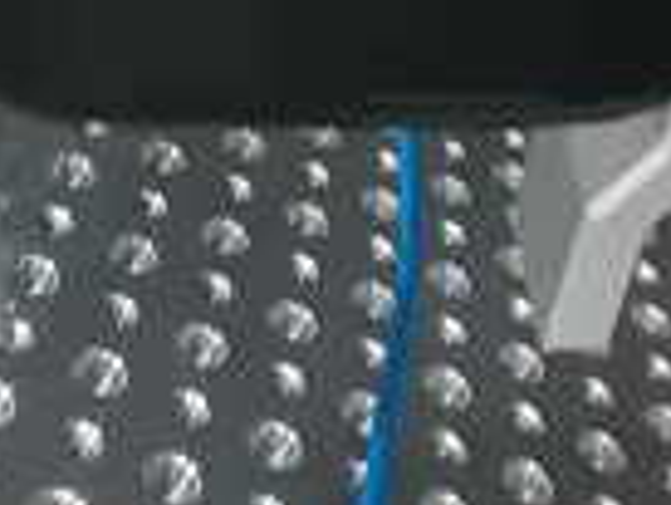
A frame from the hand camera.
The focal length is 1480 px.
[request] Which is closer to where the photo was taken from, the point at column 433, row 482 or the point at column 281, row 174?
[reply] point at column 433, row 482
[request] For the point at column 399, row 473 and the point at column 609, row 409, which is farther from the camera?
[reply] point at column 609, row 409
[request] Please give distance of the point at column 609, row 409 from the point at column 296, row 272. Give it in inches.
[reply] 2.3
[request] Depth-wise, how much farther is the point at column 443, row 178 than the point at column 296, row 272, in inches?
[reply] 1.5
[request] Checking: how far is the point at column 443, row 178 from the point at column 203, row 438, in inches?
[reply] 3.9
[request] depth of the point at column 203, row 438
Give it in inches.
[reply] 8.4
